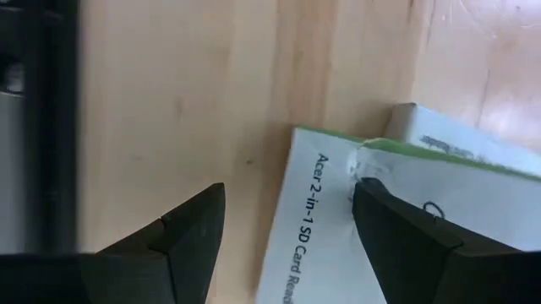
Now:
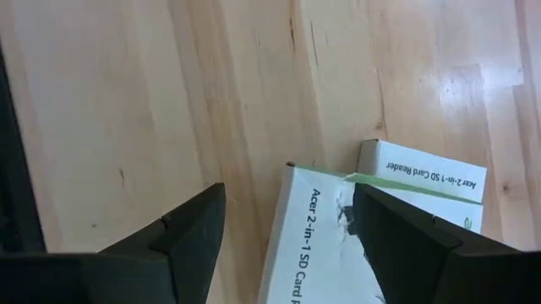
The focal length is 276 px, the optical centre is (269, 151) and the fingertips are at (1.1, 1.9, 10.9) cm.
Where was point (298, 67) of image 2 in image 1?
[406, 42]
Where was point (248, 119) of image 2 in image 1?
[333, 84]
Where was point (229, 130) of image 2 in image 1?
[310, 90]
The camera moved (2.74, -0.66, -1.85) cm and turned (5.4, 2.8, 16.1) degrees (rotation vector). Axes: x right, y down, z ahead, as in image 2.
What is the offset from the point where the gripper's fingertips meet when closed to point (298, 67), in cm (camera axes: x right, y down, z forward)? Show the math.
Same point in image 1: (406, 42)
Lens distortion: small
Corrected for the turn = (406, 42) rotated by (-5.4, -2.8, -16.1) degrees = (355, 43)
Parallax in x = 355 - 298 = 57 px
Pixels from centre = 355 - 269 = 86 px
Depth = (focal length × move right - pixels from centre × move ahead) / parallax = (276 × 2.74 - 86 × (-1.85)) / 57 = (756.24 - (-159.1)) / 57 = 915.34 / 57 = 16.1 cm
Right of the camera = (x - centre x) × depth / focal length = (298 - 269) × 16.1 / 276 = 1.7 cm
Down from the camera = (y - centre y) × depth / focal length = (67 - 151) × 16.1 / 276 = -4.9 cm
From the fingertips = (right, down, depth) - fingertips = (1.7, -4.9, 16.1) - (1.1, 1.9, 10.9) = (0.6, -6.8, 5.2) cm
Between the fingers? no
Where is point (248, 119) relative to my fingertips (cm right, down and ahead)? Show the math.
Same point in image 1: (333, 84)
Lens distortion: small
Corrected for the turn = (333, 84) rotated by (-5.4, -2.8, -16.1) degrees = (301, 98)
Parallax in x = 301 - 248 = 53 px
Pixels from centre = 301 - 269 = 32 px
Depth = (focal length × move right - pixels from centre × move ahead) / parallax = (276 × 2.74 - 32 × (-1.85)) / 53 = (756.24 - (-59.2)) / 53 = 815.44 / 53 = 15.4 cm
Right of the camera = (x - centre x) × depth / focal length = (248 - 269) × 15.4 / 276 = -1.2 cm
Down from the camera = (y - centre y) × depth / focal length = (119 - 151) × 15.4 / 276 = -1.8 cm
From the fingertips = (right, down, depth) - fingertips = (-1.2, -1.8, 15.4) - (1.1, 1.9, 10.9) = (-2.3, -3.7, 4.5) cm
Between the fingers? no
